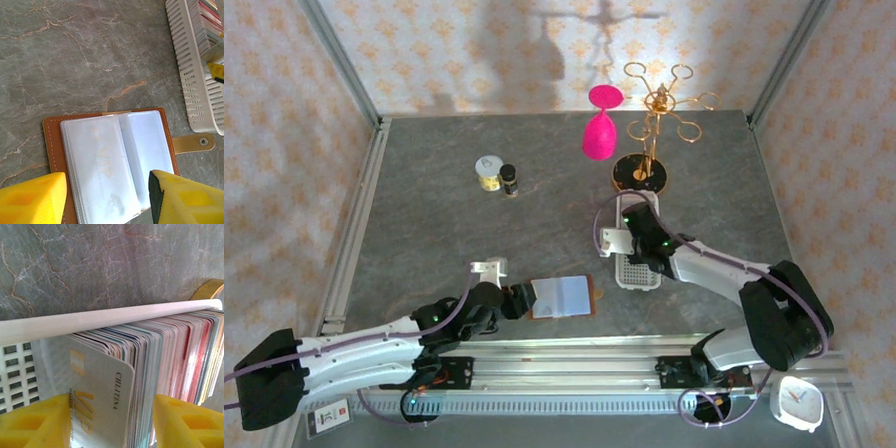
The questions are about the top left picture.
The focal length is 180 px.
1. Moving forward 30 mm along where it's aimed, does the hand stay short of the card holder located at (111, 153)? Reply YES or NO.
YES
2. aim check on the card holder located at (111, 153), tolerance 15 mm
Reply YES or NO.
NO
